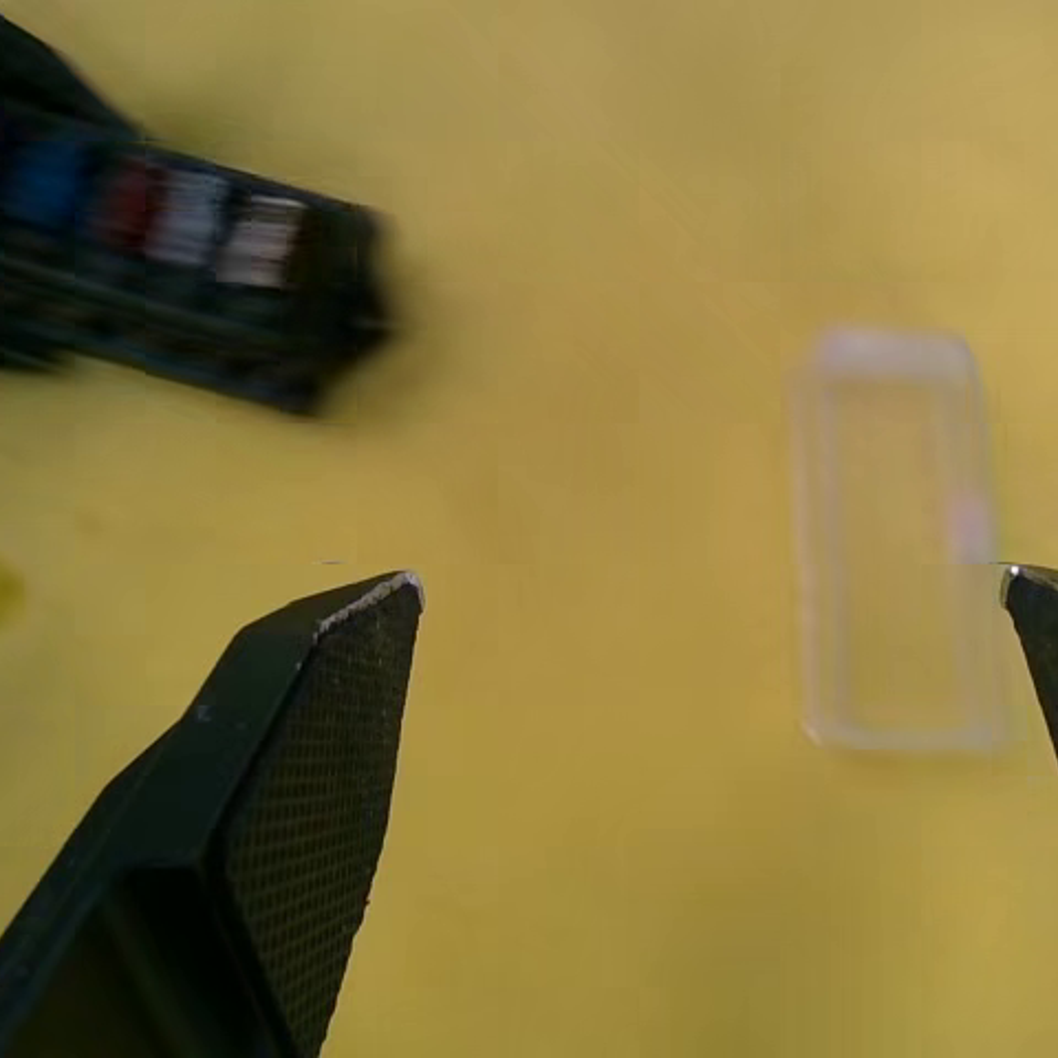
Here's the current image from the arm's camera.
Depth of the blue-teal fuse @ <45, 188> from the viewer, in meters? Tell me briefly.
The camera is separated from the blue-teal fuse @ <45, 188> by 0.171 meters.
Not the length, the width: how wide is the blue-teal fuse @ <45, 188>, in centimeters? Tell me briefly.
The blue-teal fuse @ <45, 188> is roughly 1.6 centimeters across.
